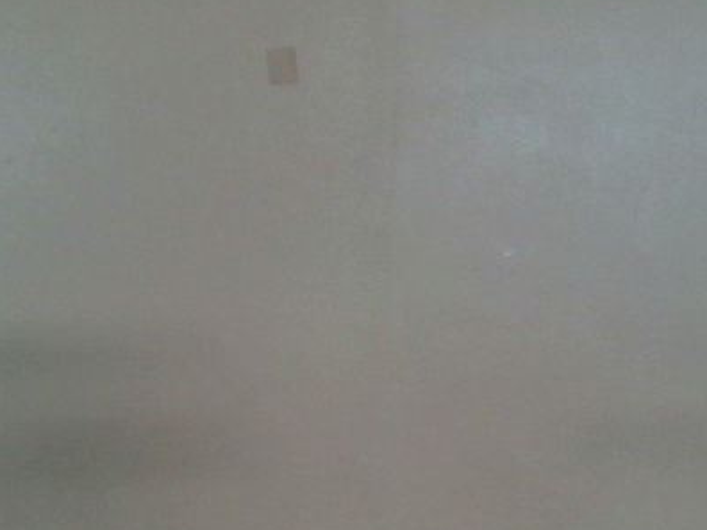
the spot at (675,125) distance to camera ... 60.1 centimeters
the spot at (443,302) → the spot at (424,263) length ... 3.8 centimeters
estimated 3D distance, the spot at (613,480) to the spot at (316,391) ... 28.6 centimeters
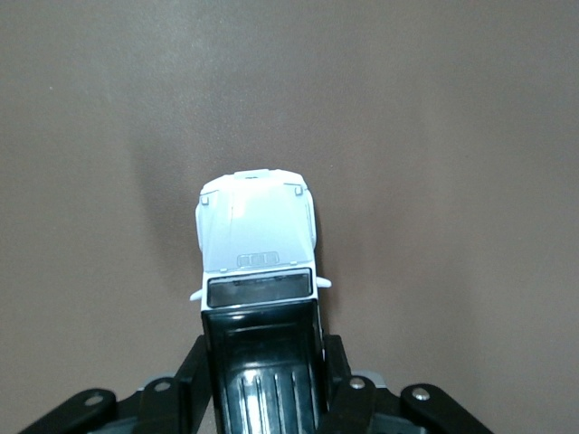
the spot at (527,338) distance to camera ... 18.6 centimeters
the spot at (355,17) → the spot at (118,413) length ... 19.1 centimeters
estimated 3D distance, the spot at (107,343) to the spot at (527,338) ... 22.0 centimeters
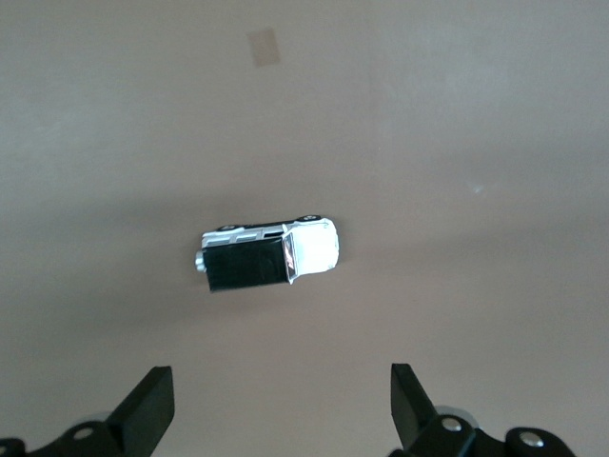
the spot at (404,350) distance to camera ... 41.1 centimeters
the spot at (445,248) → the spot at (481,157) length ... 9.6 centimeters
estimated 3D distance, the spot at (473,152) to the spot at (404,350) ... 22.3 centimeters
